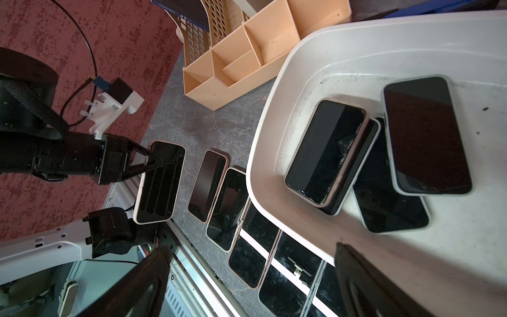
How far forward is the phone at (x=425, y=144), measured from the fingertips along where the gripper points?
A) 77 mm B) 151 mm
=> B)
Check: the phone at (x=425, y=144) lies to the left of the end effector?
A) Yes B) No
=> B)
